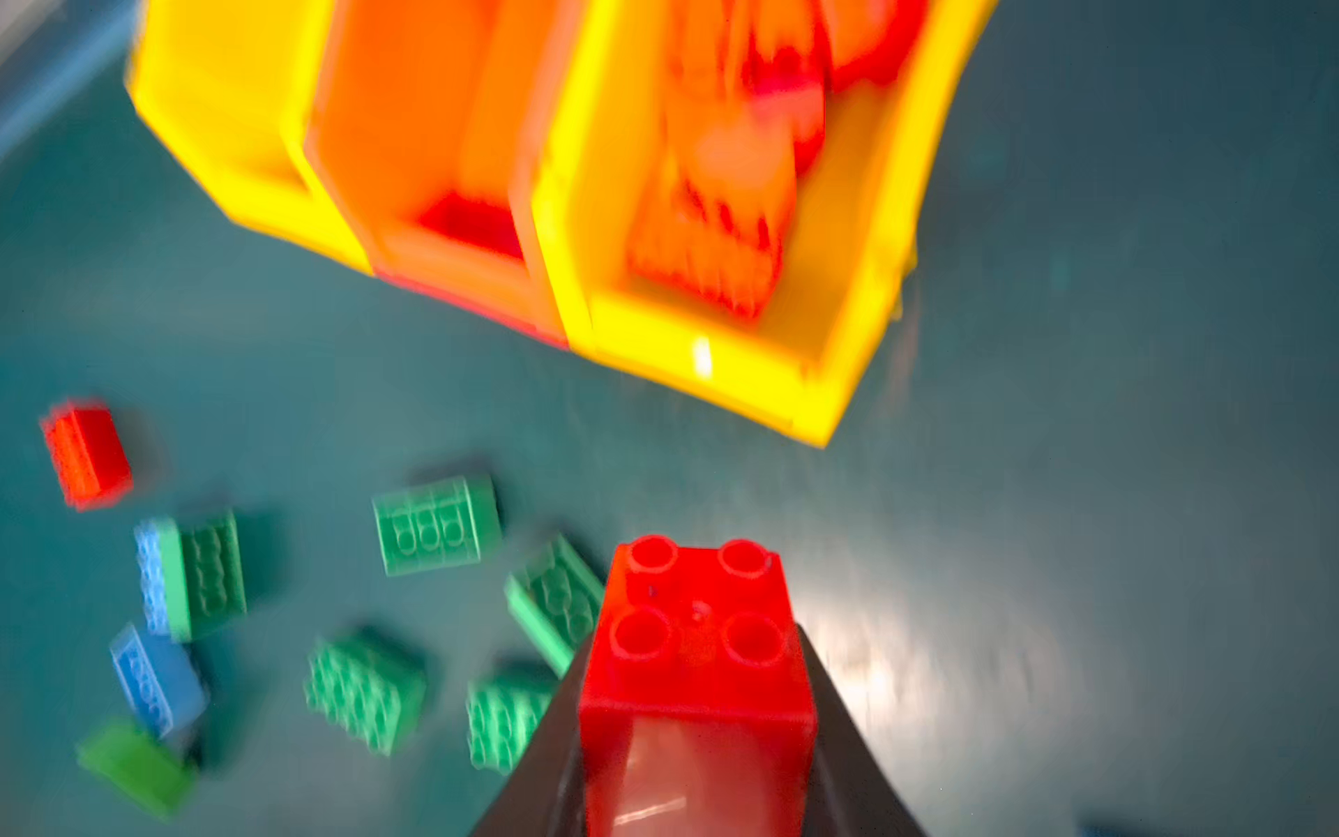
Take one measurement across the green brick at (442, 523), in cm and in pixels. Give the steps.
Real size ~ 6.8 cm
Edge pixels: (378, 535), (497, 514)
Size in pixels = sqrt((497 - 378)**2 + (535 - 514)**2) = 121 px
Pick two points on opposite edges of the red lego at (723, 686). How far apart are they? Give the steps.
Real size ~ 3.1 cm
Edge pixels: (584, 686), (810, 686)
Size in pixels = 810 - 584 = 226 px
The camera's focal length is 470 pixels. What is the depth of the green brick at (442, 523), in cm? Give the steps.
Distance from the camera = focal length * real size / size in pixels = 470 * 6.8 / 121 = 26.4 cm
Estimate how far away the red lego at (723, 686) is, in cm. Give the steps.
Distance from the camera = focal length * real size / size in pixels = 470 * 3.1 / 226 = 6.4 cm
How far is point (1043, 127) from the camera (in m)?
0.192
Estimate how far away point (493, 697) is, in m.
0.246
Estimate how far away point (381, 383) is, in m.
0.286
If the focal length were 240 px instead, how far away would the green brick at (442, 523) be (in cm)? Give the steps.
Distance from the camera = focal length * real size / size in pixels = 240 * 6.8 / 121 = 13.5 cm
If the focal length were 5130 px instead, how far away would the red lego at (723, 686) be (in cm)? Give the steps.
Distance from the camera = focal length * real size / size in pixels = 5130 * 3.1 / 226 = 70.4 cm
